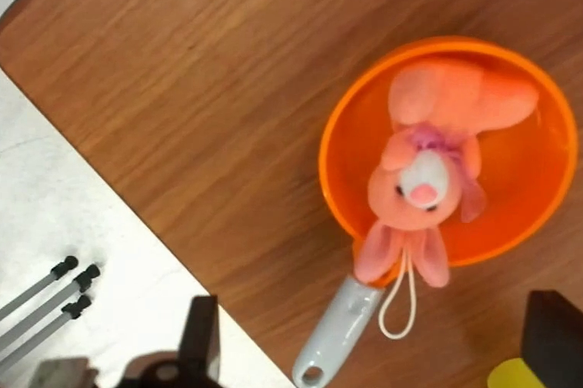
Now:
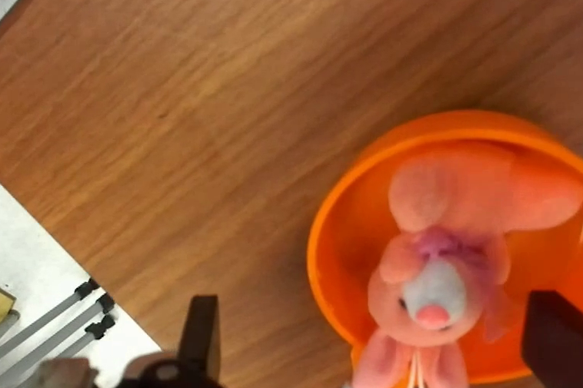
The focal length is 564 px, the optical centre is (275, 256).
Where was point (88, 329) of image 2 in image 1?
[65, 309]
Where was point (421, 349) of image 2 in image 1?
[411, 235]
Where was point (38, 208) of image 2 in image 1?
[76, 134]
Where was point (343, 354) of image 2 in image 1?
[342, 255]
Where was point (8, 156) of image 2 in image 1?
[52, 86]
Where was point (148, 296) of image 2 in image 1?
[173, 213]
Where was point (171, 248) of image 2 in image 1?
[195, 167]
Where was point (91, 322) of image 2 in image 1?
[68, 302]
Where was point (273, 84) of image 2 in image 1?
[287, 17]
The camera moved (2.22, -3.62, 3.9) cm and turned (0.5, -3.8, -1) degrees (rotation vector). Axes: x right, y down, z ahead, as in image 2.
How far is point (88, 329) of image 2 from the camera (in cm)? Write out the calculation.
In image 1: (65, 309)
Lens distortion: small
Corrected for the turn = (65, 309) rotated by (-0.5, 3.8, 1) degrees = (106, 309)
Parallax in y = 309 − 329 = -20 px
Pixels from centre = 309 − 256 = 53 px
Depth = (focal length × move down − pixels from centre × move ahead) / parallax = (564 × (-3.62) − 53 × 3.9) / (-20) = (-2041.68 − 206.7) / (-20) = -2248.38 / (-20) = 112.4 cm
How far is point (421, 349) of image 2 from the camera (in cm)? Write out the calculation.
In image 1: (411, 235)
Lens distortion: small
Corrected for the turn = (411, 235) rotated by (-0.5, 3.8, 1) degrees = (452, 242)
Parallax in y = 242 − 349 = -107 px
Pixels from centre = 242 − 256 = -14 px
Depth = (focal length × move down − pixels from centre × move ahead) / parallax = (564 × (-3.62) − (-14) × 3.9) / (-107) = (-2041.68 − (-54.6)) / (-107) = -1987.08 / (-107) = 18.6 cm
